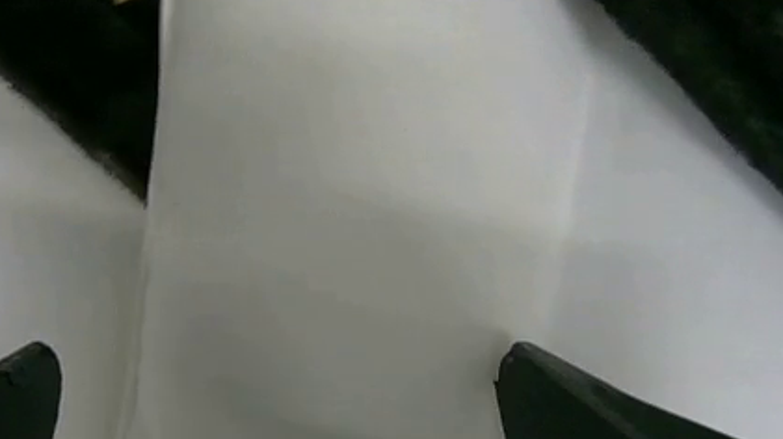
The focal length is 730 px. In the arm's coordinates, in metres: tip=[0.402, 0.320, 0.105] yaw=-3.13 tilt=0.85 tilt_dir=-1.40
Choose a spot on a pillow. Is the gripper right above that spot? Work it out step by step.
Pillow: pixel (423, 166)
Going straight down, the gripper lands at: (287, 350)
Error right in the image ≈ 0.029 m
Error up in the image ≈ 0.040 m
Image right, in the arm's axes = (cos(yaw), sin(yaw)) = (cos(-3.13), sin(-3.13)) = (-1.000, -0.012)
Image up, in the arm's axes = (-sin(yaw), cos(yaw)) = (0.012, -1.000)
Move = error right × image right + error up × image up = 0.029 × (-1.000, -0.012) + 0.040 × (0.012, -1.000) = (-0.029, -0.040) m
Goal = tip + move = (0.402, 0.320) + (-0.029, -0.040) = (0.373, 0.280) m
Length of the move = √((-0.029)² + (-0.040)²) = 0.049 m
Lined up (within 0.02 m)? 0.049 ≥ 0.02, so no
